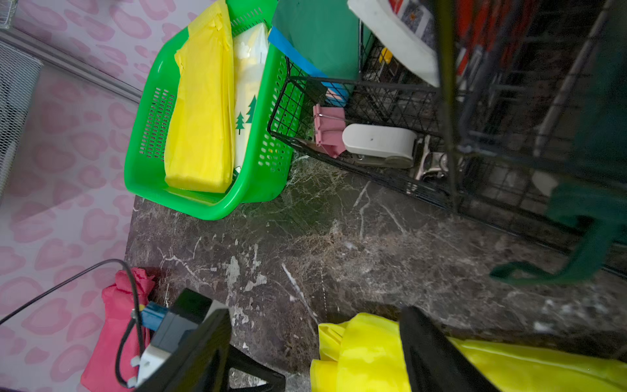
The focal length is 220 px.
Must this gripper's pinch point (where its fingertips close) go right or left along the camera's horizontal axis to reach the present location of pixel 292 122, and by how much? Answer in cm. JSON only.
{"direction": "left", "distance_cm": 2.3}

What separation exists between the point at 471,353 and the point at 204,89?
40.6cm

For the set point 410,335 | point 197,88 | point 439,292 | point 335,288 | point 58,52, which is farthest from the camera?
point 58,52

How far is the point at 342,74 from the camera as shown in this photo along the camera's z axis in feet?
0.800

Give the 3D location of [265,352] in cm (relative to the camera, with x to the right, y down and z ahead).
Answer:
(-5.8, 18.5, 28.0)

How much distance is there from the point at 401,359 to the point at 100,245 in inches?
30.69

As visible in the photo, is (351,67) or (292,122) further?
(292,122)

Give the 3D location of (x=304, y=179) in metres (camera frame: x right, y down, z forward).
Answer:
(-0.008, -0.021, 0.293)

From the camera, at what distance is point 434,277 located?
0.629 ft

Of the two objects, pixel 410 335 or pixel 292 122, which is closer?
pixel 410 335

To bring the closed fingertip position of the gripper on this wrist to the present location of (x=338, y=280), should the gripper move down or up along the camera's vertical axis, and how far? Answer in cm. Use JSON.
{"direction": "down", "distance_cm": 3.6}

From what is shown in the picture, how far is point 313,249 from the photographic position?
26.6 centimetres

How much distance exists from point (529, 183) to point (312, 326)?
235 millimetres

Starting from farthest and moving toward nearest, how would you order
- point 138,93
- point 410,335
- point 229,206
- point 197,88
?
point 138,93 → point 197,88 → point 229,206 → point 410,335

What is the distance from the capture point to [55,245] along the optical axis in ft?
1.760

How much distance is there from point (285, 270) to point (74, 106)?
2.425 feet

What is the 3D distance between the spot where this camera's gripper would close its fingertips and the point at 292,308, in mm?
191

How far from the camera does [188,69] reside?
36.5cm

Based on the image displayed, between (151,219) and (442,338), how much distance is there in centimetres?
64.8

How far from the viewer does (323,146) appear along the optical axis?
0.224m

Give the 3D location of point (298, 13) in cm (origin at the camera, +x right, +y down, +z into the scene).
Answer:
(-1.1, -15.9, 20.5)

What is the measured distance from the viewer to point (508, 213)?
171 mm

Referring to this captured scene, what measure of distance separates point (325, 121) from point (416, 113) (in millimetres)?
92

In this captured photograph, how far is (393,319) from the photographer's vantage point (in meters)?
0.204

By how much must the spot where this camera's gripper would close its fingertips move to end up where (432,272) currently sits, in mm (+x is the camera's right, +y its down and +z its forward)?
(107, 12, 98)

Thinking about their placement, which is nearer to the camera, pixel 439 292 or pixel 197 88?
pixel 439 292

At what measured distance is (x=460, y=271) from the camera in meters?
0.182
